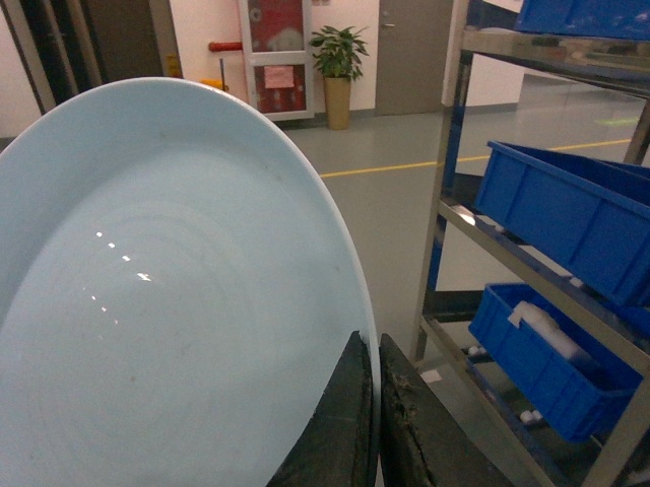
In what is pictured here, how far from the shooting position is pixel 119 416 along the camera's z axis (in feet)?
0.43

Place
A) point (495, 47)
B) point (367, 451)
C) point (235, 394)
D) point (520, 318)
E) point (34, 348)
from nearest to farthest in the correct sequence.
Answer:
point (367, 451), point (235, 394), point (34, 348), point (495, 47), point (520, 318)

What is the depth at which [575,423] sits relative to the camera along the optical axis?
3.082 feet

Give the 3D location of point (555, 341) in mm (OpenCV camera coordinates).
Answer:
(557, 220, 1012)

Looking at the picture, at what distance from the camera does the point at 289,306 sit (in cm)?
11.2

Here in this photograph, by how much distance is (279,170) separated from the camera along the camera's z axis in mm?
109

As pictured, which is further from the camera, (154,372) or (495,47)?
(495,47)

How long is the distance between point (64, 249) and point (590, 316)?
79.6 centimetres

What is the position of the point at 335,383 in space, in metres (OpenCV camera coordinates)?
(0.001, 0.025, 0.079)

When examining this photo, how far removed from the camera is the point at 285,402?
10.8 cm

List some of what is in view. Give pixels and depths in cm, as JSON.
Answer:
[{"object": "dark-blue crate", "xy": [569, 203], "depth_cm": 80.9}, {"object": "pale blue tray", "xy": [174, 305], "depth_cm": 12.9}]

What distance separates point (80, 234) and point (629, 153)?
1.60m

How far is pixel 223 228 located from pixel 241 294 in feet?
0.07

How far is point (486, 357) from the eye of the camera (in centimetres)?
122.3

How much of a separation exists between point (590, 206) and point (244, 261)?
82.6cm

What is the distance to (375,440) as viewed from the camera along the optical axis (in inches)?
3.40

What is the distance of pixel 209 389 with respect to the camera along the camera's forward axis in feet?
0.40

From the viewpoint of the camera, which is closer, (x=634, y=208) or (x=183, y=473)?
(x=183, y=473)
